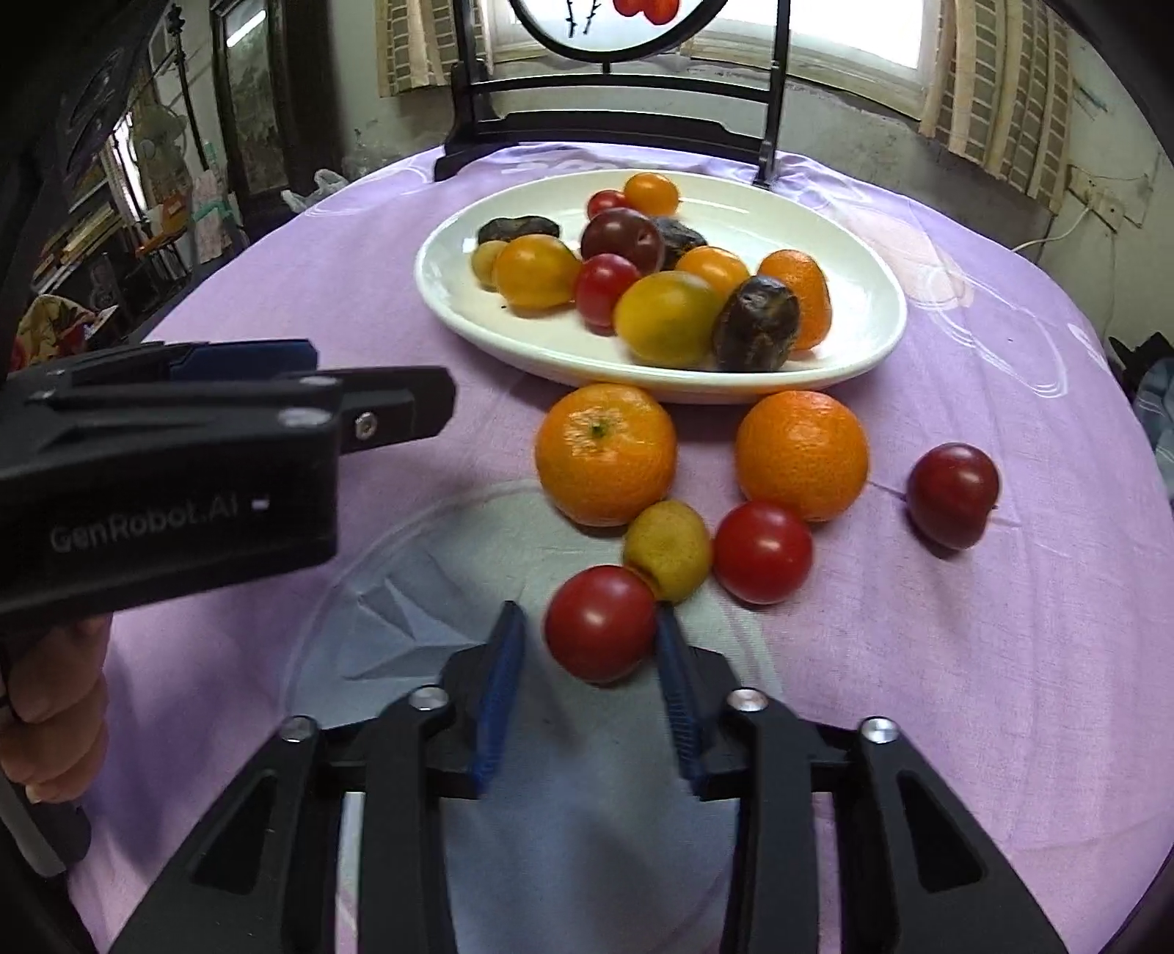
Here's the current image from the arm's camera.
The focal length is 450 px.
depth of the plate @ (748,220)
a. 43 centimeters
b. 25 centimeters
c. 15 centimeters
b
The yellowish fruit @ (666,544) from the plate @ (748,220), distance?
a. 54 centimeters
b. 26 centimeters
b
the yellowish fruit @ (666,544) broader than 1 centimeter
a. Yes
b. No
a
